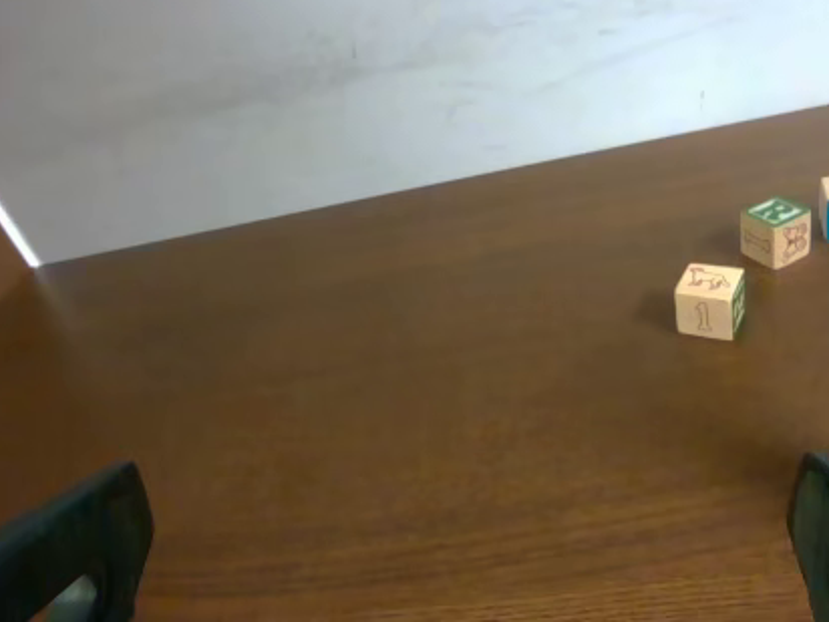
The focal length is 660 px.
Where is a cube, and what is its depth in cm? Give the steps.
Pixel: (779, 218)
Opposite edges: (775, 198), (775, 268)
Size in pixels = 268 - 198 = 70 px
Actual size: about 4.4 cm
Distance from the camera = focal length * actual size / size in pixels = 660 * 4.4 / 70 = 41.5 cm
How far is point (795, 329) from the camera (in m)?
0.352
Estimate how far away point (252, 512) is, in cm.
33.0
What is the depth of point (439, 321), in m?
0.437
